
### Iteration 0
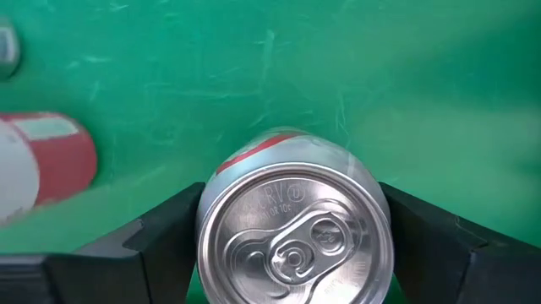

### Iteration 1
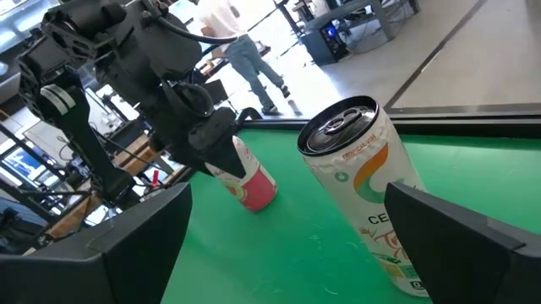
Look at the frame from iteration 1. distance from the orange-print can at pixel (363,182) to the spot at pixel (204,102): 260 mm
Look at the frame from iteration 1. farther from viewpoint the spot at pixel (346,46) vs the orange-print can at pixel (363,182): the spot at pixel (346,46)
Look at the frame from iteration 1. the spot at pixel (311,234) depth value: 348 mm
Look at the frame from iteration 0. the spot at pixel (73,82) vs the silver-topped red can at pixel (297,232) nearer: the silver-topped red can at pixel (297,232)
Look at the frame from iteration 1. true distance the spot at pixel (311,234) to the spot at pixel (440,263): 278 mm
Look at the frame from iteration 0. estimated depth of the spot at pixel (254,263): 87 mm
